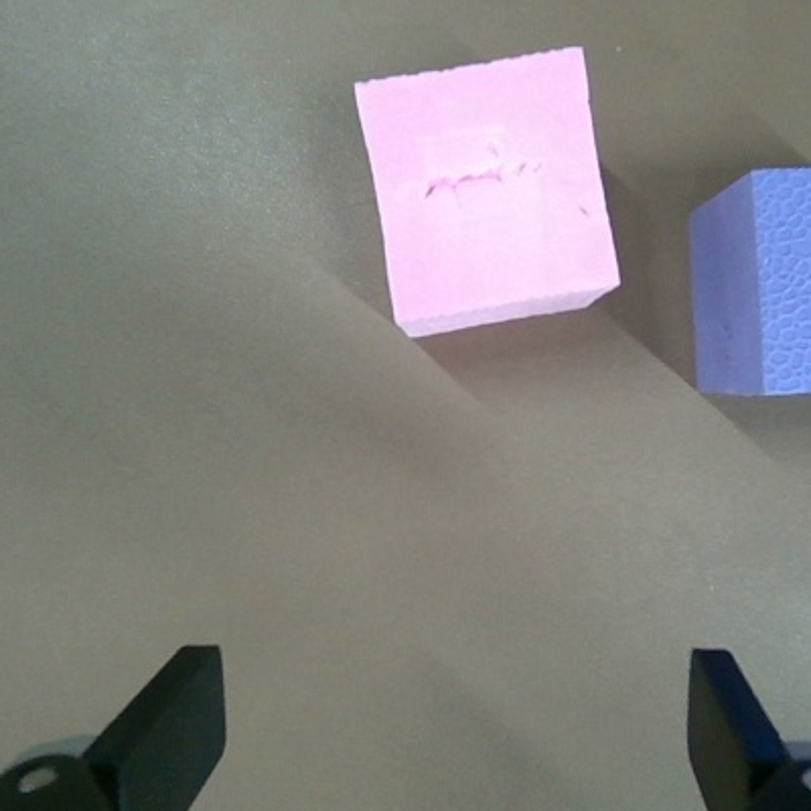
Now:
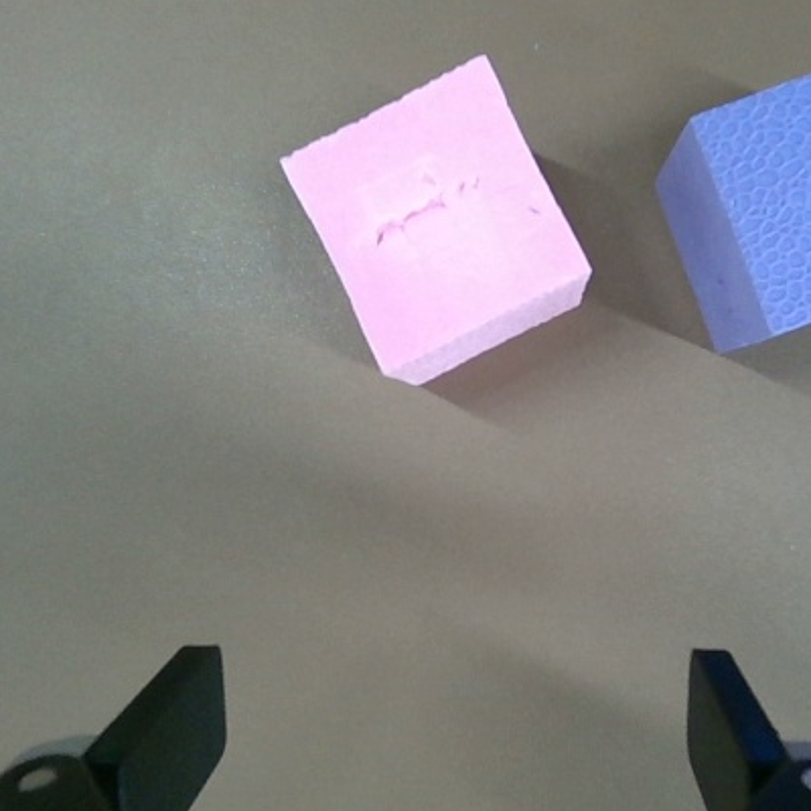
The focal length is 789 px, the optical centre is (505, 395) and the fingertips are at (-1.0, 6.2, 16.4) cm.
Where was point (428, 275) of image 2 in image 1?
[465, 240]
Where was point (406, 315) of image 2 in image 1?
[433, 272]
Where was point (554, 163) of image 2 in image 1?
[605, 167]
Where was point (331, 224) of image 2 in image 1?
[387, 162]
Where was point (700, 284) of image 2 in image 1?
[703, 323]
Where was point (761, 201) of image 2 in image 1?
[792, 268]
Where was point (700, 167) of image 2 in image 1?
[746, 219]
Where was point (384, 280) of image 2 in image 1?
[422, 233]
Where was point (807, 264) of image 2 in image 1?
out of view
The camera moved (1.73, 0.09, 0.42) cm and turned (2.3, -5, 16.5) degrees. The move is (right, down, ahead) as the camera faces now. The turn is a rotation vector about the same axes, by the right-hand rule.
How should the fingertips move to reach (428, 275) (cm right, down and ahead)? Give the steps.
Match in image 1: (465, 240)
Lens distortion: small
Without the rotation = (465, 240) rotated by (-2.3, 5, -16.5) degrees = (496, 280)
Parallax in x = 496 − 428 = 68 px
Pixels from centre = 496 − 505 = -9 px
Depth = (focal length × move right − pixels from centre × move ahead) ÷ parallax = (789 × 1.73 − (-9) × 0.42) ÷ 68 = (1364.97 − (-3.78)) ÷ 68 = 1368.75 ÷ 68 = 20.1 cm
Right of the camera = (x − centre x) × depth ÷ focal length = (428 − 505) × 20.1 ÷ 789 = -2.0 cm
Down from the camera = (y − centre y) × depth ÷ focal length = (275 − 395) × 20.1 ÷ 789 = -3.1 cm
From the fingertips = (right, down, depth) − fingertips = (-2.0, -3.1, 20.1) − (-1.0, 6.2, 16.4) = (-1.0, -9.3, 3.7) cm
Would closing now pinch that exact spot? no
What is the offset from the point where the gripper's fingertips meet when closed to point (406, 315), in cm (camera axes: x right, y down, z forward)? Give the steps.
Match in image 1: (433, 272)
Lens distortion: small
Without the rotation = (433, 272) rotated by (-2.3, 5, -16.5) degrees = (474, 320)
Parallax in x = 474 − 406 = 68 px
Pixels from centre = 474 − 505 = -31 px
Depth = (focal length × move right − pixels from centre × move ahead) ÷ parallax = (789 × 1.73 − (-31) × 0.42) ÷ 68 = (1364.97 − (-13.02)) ÷ 68 = 1377.99 ÷ 68 = 20.3 cm
Right of the camera = (x − centre x) × depth ÷ focal length = (406 − 505) × 20.3 ÷ 789 = -2.5 cm
Down from the camera = (y − centre y) × depth ÷ focal length = (315 − 395) × 20.3 ÷ 789 = -2.1 cm
From the fingertips = (right, down, depth) − fingertips = (-2.5, -2.1, 20.3) − (-1.0, 6.2, 16.4) = (-1.5, -8.3, 3.9) cm
Would closing now pinch that exact spot? no
